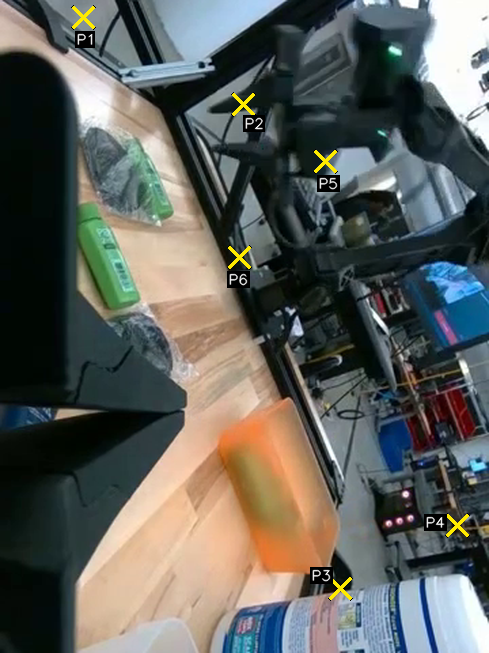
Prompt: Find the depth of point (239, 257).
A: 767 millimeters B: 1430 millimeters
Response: A

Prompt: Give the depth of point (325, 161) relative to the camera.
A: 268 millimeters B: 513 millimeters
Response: B

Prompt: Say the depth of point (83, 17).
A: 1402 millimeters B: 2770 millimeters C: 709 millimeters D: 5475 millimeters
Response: C

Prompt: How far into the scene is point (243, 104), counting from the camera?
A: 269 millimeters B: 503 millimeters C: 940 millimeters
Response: B

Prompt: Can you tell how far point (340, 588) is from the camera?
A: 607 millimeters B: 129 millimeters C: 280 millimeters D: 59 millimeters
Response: A

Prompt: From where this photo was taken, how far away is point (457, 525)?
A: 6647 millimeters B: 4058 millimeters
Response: B

